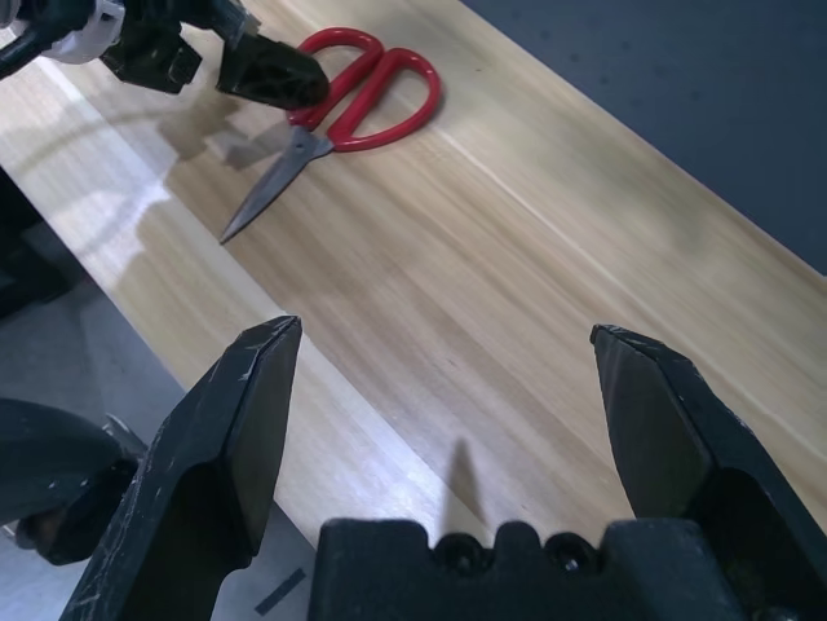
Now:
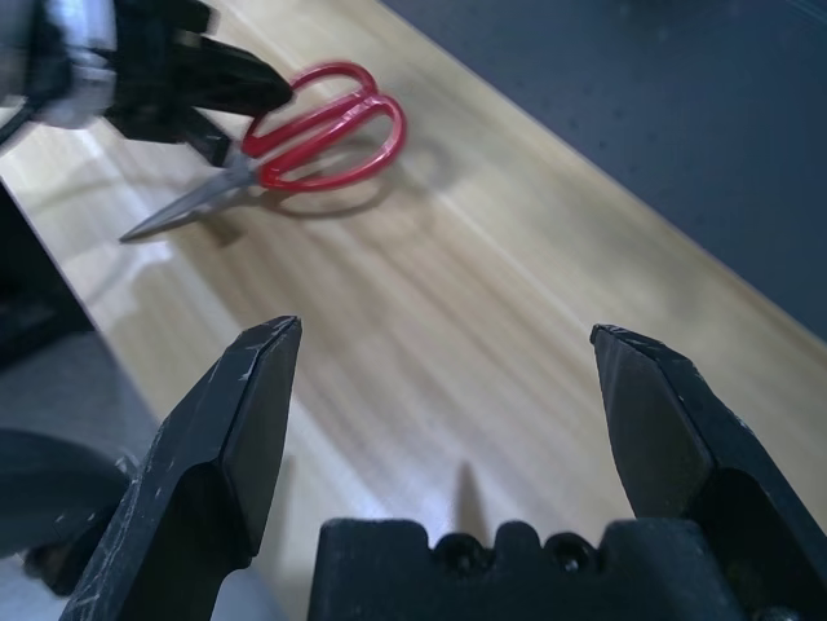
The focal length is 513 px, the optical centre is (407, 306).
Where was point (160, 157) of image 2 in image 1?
[142, 96]
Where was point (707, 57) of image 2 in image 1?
out of view
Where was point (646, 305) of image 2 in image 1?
[653, 240]
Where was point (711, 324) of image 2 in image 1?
[714, 256]
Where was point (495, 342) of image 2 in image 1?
[509, 279]
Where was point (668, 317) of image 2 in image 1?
[674, 251]
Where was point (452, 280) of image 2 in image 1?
[462, 219]
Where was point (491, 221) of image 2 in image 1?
[496, 160]
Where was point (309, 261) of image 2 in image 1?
[313, 204]
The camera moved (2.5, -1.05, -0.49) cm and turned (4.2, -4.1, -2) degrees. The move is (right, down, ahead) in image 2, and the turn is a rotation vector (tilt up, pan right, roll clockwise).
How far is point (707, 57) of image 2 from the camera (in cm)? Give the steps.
In image 1: out of view, so can't triangulate
Depth ≈ 24.0 cm
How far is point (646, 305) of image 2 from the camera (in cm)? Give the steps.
In image 1: (653, 240)
Lens distortion: small
Without the rotation = (653, 240) rotated by (-4.2, 4.1, 2) degrees = (700, 286)
Shift in x = 700 − 646 = 54 px
Pixels from centre = 700 − 407 = 293 px
Depth = (focal length × move right − pixels from centre × move ahead) / shift = (513 × 2.5 − 293 × (-0.49)) / 54 = (1282.5 − (-143.57)) / 54 = 1426.07 / 54 = 26.4 cm
